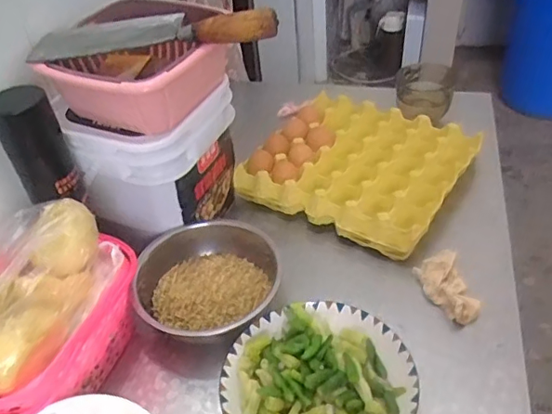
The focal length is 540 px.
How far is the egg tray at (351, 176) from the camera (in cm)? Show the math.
Opposite edges: (239, 164), (422, 238)
Physical size ≈ 31.1 cm
Size in the image = √((422 − 239)² + (238 − 164)²) = 197 px
Distance from the camera = focal length × physical size ÷ size in the image = 540 × 31.1 ÷ 197 = 85.2 cm
